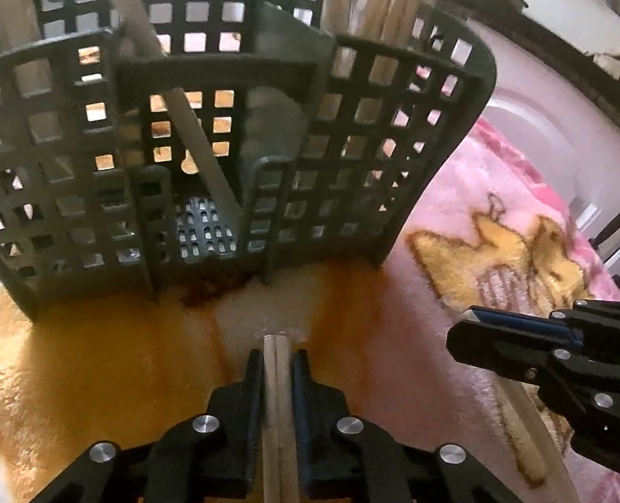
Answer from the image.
[request] Pick the farther one: the point at [20, 418] or the point at [293, 13].
[reply] the point at [293, 13]
[request] From where the camera is, is the point at [160, 408] the more distant one compared to the point at [253, 80]?
[reply] yes
[request] How far is the point at [203, 313] from where the picture was taken?
[reply] 12.8 cm
[request] Please estimate how far the point at [20, 418] lies from the point at [55, 433].
[reply] 1.7 cm
[request] So how far away from us is the point at [55, 433] in this picture?
[reply] 8.0 cm
[request] How far is the point at [54, 382] from where the picture was taken?
[reply] 9.1 cm
